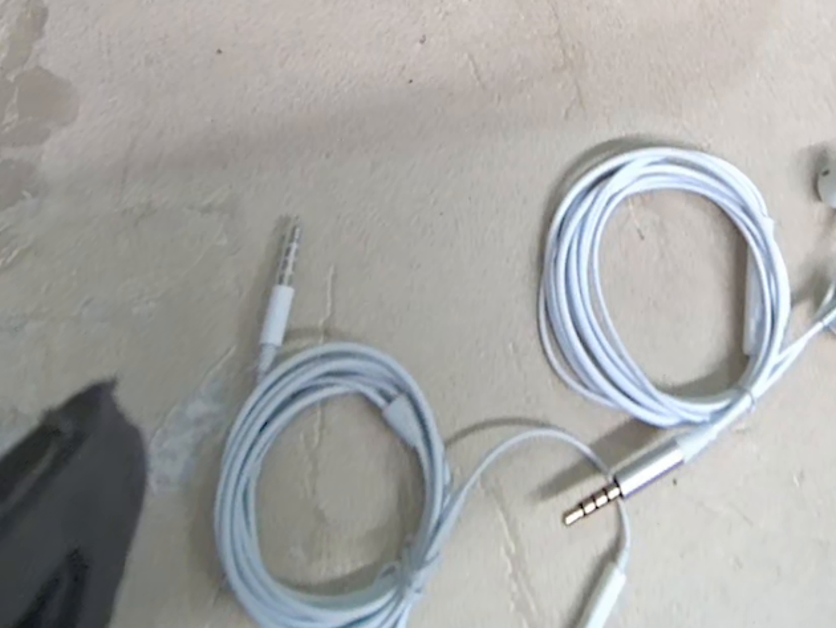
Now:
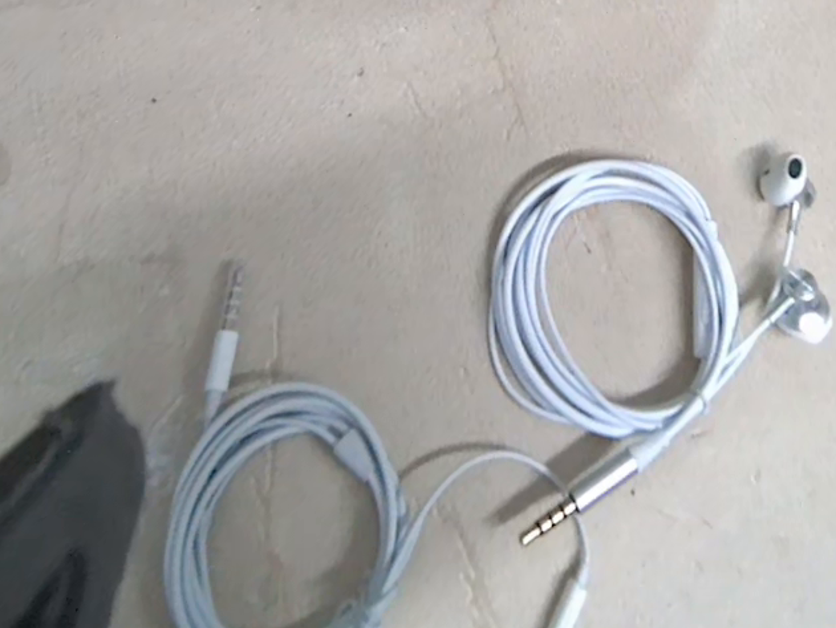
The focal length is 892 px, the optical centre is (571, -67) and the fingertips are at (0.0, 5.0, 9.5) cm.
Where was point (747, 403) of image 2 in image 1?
[794, 404]
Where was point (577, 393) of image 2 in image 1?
[625, 379]
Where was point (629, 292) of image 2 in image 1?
[681, 282]
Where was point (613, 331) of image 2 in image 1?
[663, 319]
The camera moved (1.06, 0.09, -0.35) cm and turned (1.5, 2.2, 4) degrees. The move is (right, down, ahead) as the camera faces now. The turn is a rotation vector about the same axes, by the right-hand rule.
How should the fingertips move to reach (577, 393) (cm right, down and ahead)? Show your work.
Match in image 1: (625, 379)
Lens distortion: small
Without the rotation = (625, 379) rotated by (-1.5, -2.2, -4) degrees = (623, 404)
Disparity in x = 623 − 577 = 46 px
Pixels from centre = 623 − 571 = 52 px
Depth = (focal length × move right − pixels from centre × move ahead) / disparity = (892 × 1.06 − 52 × (-0.35)) / 46 = (945.52 − (-18.2)) / 46 = 963.72 / 46 = 21.0 cm
Right of the camera ≈ 0.2 cm
Down from the camera ≈ 10.2 cm
From the fingertips = (right, down, depth) − fingertips = (0.2, 10.2, 21.0) − (0.0, 5.0, 9.5) = (0.2, 5.2, 11.5) cm
Between the fingers? no
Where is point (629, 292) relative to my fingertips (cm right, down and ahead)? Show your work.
Match in image 1: (681, 282)
Lens distortion: small
Without the rotation = (681, 282) rotated by (-1.5, -2.2, -4) degrees = (672, 300)
Disparity in x = 672 − 629 = 43 px
Pixels from centre = 672 − 571 = 101 px
Depth = (focal length × move right − pixels from centre × move ahead) / disparity = (892 × 1.06 − 101 × (-0.35)) / 43 = (945.52 − (-35.35)) / 43 = 980.87 / 43 = 22.8 cm
Right of the camera ≈ 1.5 cm
Down from the camera ≈ 8.6 cm
From the fingertips = (right, down, depth) − fingertips = (1.5, 8.6, 22.8) − (0.0, 5.0, 9.5) = (1.5, 3.6, 13.3) cm
Between the fingers? no
